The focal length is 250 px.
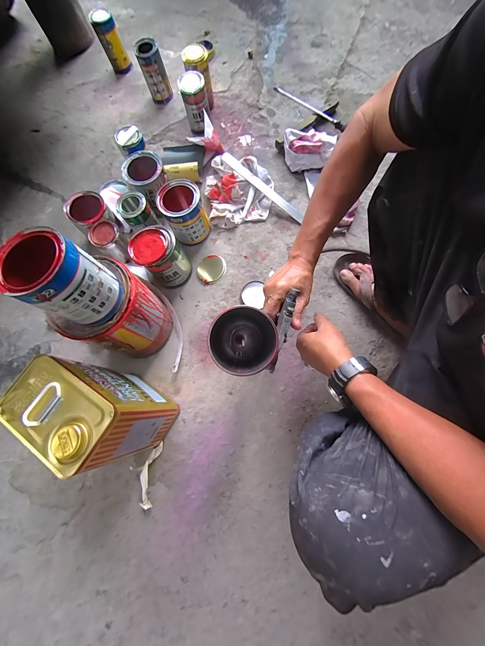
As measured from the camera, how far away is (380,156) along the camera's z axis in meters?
0.36

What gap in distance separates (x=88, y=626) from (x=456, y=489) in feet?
2.32

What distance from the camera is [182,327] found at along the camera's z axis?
62.5cm

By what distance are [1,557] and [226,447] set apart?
511 millimetres

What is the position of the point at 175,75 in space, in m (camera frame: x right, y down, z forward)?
(-0.216, -0.804, 0.793)

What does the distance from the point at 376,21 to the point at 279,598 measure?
1642mm

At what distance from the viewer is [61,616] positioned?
1.597 ft

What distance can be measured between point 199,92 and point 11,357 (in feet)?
2.79

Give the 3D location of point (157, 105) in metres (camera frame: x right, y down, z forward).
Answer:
(-0.271, -0.695, 0.780)

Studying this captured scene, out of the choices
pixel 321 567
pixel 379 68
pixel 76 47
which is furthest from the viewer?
pixel 76 47

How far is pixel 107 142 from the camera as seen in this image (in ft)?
2.50

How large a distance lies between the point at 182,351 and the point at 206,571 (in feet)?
1.48

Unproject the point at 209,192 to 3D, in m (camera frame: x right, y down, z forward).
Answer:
(-0.092, -0.364, 0.682)

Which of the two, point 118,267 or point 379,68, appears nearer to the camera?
point 118,267

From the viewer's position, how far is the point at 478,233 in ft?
0.67

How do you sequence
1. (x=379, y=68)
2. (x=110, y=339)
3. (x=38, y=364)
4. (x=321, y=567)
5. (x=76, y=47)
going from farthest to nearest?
(x=76, y=47)
(x=379, y=68)
(x=110, y=339)
(x=38, y=364)
(x=321, y=567)

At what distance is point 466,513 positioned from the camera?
19.7 centimetres

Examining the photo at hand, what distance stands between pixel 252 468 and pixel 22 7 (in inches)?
61.94

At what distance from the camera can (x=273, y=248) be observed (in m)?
0.66

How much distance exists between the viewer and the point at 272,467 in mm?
544

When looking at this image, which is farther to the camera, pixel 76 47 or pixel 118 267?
pixel 76 47

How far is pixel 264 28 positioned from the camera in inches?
33.59

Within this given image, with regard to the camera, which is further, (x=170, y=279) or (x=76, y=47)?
(x=76, y=47)
